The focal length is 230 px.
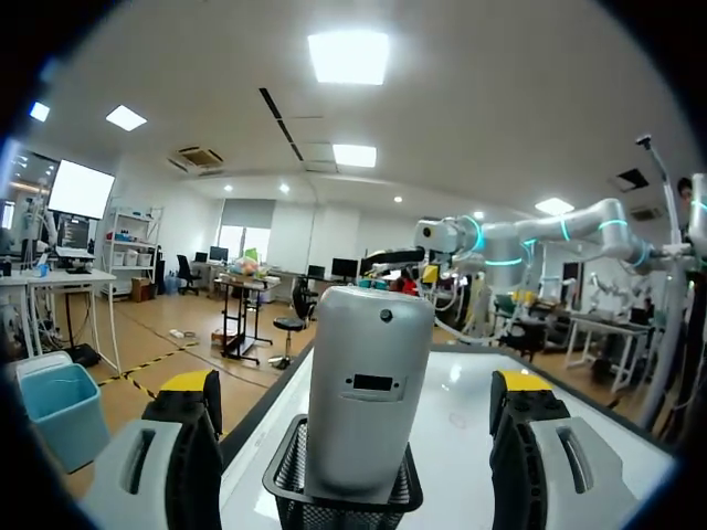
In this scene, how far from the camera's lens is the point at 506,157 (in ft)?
7.463

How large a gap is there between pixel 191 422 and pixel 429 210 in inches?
207.50

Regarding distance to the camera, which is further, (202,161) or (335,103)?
(202,161)

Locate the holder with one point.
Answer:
(344, 500)

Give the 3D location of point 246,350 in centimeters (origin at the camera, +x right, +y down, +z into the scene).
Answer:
(-117.3, 81.1, 215.8)

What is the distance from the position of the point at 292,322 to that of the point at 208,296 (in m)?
3.460

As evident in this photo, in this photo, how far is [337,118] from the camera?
220.2 centimetres

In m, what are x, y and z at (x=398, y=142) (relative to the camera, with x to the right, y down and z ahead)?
(0.498, -1.652, 2.610)

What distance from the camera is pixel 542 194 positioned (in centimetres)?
288.1

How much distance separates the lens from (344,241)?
4.843 meters

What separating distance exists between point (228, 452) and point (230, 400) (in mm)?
1494

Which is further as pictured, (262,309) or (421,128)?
(262,309)

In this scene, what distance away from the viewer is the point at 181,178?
3567 millimetres

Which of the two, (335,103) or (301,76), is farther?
(335,103)

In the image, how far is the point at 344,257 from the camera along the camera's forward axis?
4838 millimetres

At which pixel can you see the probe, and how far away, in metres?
[367,388], 0.075 metres

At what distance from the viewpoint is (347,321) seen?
0.253 feet

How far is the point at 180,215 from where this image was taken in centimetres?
382.5

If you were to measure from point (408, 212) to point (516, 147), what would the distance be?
3.016 metres
